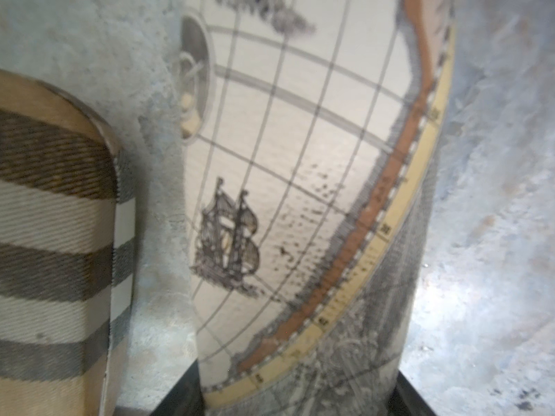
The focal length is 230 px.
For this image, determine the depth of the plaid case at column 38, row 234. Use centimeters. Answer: Roughly 6.7 centimeters from the viewpoint.
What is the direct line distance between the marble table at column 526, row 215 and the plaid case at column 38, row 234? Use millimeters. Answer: 147 millimeters
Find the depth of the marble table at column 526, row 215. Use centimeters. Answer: 7.2 centimeters.
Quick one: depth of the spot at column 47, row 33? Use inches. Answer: Roughly 3.4 inches.
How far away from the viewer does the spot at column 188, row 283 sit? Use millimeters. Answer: Close to 100 millimeters.
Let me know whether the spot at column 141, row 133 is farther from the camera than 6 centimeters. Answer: yes
